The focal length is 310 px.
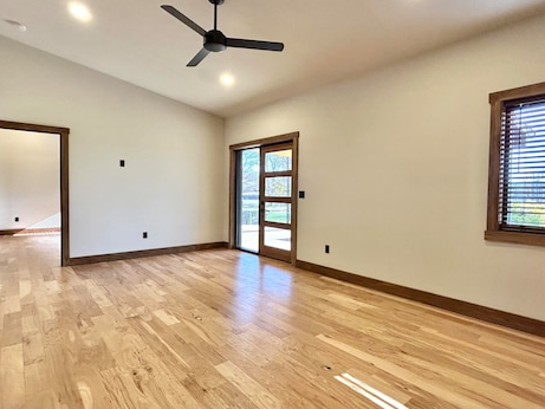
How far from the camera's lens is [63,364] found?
2.09m

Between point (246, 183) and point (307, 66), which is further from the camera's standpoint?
point (246, 183)

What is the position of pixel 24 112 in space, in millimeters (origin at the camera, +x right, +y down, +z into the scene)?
(-3605, -1328, 4404)

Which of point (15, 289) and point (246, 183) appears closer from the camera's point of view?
point (15, 289)

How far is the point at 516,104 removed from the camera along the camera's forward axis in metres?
2.93

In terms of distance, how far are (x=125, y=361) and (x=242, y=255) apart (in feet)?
12.2

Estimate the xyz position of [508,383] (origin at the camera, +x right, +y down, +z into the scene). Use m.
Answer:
(1.48, 1.13, 2.05)

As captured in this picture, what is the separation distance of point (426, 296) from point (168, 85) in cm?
480

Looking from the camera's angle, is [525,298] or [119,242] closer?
[525,298]

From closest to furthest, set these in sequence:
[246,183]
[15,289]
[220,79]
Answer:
[15,289] → [220,79] → [246,183]

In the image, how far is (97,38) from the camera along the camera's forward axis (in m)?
3.95

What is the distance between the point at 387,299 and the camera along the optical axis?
142 inches

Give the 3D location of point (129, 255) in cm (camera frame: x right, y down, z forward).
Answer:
(-250, 89, 538)

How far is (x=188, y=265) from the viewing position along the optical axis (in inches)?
196

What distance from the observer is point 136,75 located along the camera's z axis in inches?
193

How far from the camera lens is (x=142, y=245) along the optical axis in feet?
18.2

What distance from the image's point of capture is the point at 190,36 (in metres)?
3.60

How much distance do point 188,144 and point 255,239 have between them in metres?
2.28

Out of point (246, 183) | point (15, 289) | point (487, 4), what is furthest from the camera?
point (246, 183)

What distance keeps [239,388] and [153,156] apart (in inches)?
182

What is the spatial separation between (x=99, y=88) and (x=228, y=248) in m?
3.71

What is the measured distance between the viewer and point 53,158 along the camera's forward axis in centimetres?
877

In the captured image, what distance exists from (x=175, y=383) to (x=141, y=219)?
407cm
